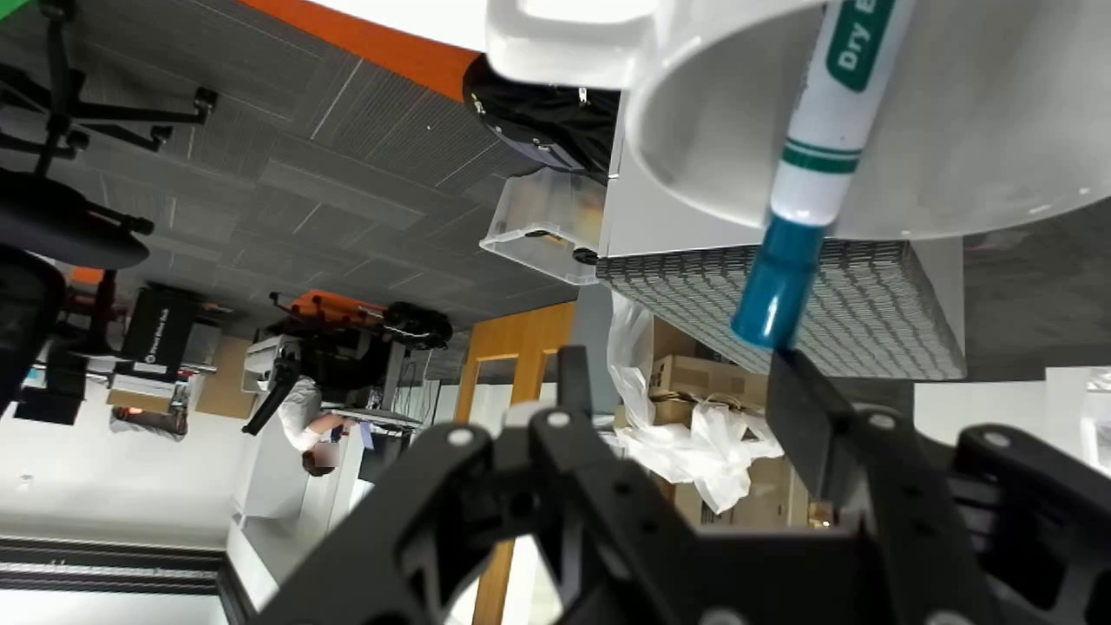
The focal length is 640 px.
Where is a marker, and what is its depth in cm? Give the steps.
Location: (812, 187)
Edge pixels: (781, 155), (851, 179)
Apparent span = sqrt((851 - 781)^2 + (179 - 155)^2) = 74 px
Real span ≈ 1.6 cm
Distance = focal length * real span / apparent span = 640 * 1.6 / 74 = 13.8 cm
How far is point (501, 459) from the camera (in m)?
0.120
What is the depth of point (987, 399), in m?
3.428
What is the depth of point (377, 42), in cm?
151.7
